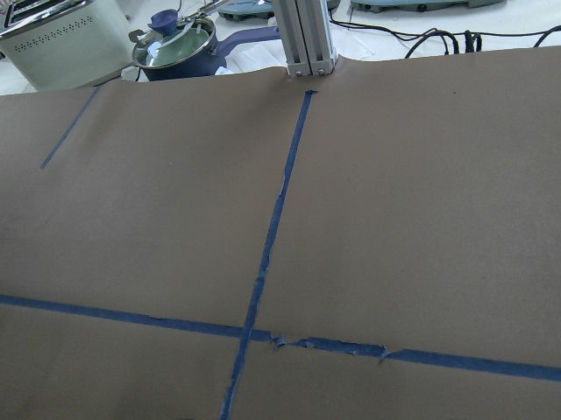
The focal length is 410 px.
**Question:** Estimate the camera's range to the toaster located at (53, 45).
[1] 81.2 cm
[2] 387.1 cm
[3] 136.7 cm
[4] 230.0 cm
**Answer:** [1]

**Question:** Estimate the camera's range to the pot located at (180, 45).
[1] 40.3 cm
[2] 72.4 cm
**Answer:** [2]

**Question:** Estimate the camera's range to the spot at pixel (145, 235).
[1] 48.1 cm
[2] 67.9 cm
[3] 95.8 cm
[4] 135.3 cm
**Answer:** [1]

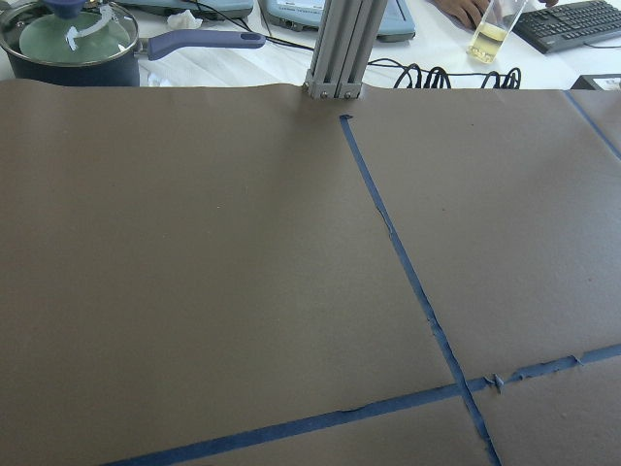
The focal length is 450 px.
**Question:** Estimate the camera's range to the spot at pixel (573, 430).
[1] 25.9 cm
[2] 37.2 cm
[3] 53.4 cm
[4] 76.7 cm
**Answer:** [2]

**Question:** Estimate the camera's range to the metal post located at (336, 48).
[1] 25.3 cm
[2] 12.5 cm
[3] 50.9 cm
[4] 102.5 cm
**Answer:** [3]

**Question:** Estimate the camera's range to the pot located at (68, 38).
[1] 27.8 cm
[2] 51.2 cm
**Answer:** [2]

